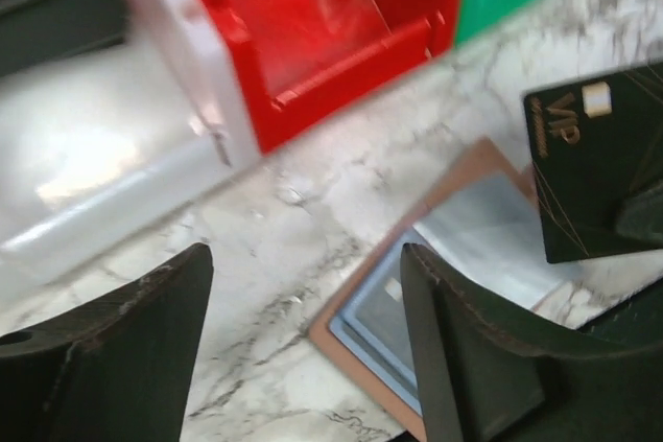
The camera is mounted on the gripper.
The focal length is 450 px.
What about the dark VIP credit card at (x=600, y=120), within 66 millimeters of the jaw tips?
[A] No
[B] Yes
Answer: A
